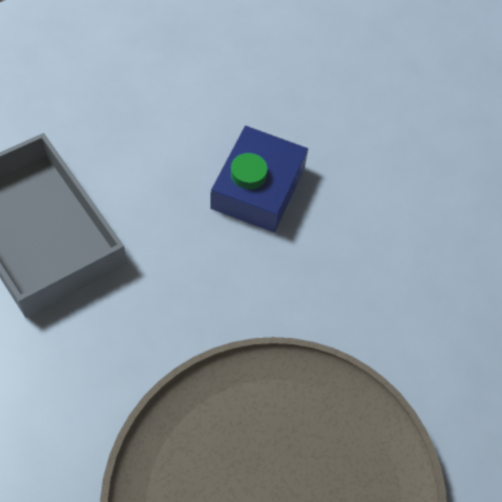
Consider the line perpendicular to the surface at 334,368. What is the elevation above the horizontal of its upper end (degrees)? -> 64 degrees
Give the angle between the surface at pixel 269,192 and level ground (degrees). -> 0 degrees
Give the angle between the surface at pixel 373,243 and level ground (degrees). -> 0 degrees
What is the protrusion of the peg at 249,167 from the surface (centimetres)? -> 0.8 cm
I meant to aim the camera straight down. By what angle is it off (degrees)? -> 30 degrees
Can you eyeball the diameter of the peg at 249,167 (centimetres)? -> 2.4 cm
